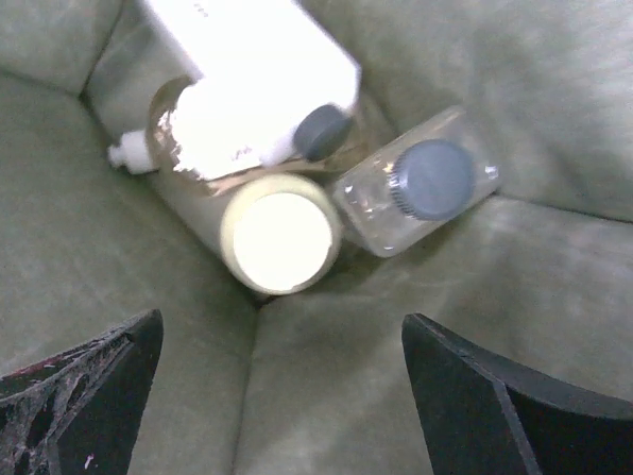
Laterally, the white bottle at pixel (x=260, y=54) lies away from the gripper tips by 0.6 in to the left.
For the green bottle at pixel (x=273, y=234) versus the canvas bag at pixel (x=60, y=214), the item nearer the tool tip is the green bottle.
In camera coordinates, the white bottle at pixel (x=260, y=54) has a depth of 9.8 in.
